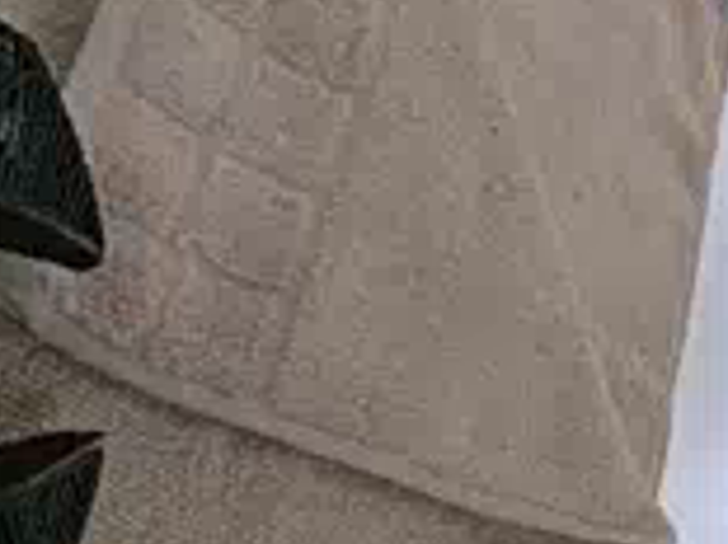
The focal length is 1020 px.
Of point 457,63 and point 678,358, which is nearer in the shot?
point 457,63

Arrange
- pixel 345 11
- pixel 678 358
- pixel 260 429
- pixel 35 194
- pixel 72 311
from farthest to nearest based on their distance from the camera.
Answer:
pixel 678 358 > pixel 345 11 > pixel 260 429 > pixel 72 311 > pixel 35 194

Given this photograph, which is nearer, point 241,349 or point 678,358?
point 241,349

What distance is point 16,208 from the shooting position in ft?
0.501

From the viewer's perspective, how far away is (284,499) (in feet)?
0.799

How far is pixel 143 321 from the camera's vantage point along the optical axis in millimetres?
224

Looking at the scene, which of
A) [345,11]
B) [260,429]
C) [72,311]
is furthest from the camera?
[345,11]

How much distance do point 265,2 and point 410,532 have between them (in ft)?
0.466

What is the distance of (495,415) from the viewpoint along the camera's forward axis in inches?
11.37

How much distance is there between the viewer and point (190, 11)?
9.73 inches

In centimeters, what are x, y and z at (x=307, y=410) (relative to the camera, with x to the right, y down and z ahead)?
(-1.4, 3.4, 25.0)

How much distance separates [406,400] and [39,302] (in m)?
0.101

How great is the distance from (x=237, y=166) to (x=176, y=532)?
0.086m

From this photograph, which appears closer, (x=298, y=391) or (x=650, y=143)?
(x=298, y=391)

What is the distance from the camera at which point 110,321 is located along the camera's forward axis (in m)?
0.218

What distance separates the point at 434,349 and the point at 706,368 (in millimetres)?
176

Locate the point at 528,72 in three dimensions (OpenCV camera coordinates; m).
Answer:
(0.056, -0.068, 0.349)

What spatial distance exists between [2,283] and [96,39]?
59 millimetres

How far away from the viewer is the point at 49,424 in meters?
0.209

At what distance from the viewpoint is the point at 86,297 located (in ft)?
0.709

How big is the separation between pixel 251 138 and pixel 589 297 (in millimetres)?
149

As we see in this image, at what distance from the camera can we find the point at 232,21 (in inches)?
10.02

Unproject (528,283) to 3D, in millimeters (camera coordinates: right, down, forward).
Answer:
(50, 4, 306)
